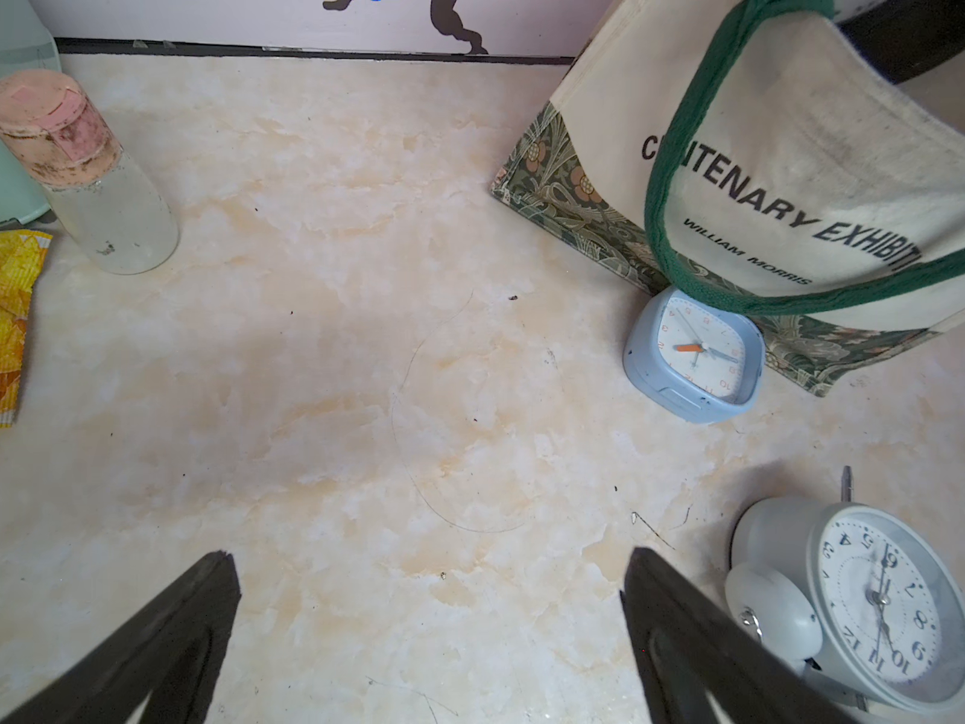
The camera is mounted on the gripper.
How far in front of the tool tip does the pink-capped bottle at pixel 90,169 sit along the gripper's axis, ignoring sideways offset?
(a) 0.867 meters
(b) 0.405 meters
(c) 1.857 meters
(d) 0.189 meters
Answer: (d) 0.189 meters
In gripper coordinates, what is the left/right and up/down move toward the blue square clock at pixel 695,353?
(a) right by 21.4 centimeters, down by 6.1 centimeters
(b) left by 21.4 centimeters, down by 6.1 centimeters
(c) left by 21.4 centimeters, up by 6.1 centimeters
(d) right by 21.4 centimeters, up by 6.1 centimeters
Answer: (a) right by 21.4 centimeters, down by 6.1 centimeters
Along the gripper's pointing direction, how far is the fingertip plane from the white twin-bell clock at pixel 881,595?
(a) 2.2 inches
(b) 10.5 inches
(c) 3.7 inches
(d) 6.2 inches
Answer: (c) 3.7 inches
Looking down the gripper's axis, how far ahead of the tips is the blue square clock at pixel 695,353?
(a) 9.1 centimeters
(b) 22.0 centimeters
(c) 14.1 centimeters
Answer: (b) 22.0 centimeters
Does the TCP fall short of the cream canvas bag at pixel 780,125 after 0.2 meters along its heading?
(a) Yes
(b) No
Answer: (b) No
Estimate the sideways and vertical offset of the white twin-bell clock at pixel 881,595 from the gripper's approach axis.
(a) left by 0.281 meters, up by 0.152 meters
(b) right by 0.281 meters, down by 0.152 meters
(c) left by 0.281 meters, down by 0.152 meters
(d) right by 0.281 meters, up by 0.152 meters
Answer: (b) right by 0.281 meters, down by 0.152 meters
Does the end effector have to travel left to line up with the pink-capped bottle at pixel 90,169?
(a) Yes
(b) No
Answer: (a) Yes
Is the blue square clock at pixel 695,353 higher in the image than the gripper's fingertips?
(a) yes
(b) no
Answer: (a) yes
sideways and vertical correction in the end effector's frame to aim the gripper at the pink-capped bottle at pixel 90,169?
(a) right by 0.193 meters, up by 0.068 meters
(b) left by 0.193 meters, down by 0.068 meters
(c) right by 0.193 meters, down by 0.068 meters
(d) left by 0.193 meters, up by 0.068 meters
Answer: (d) left by 0.193 meters, up by 0.068 meters
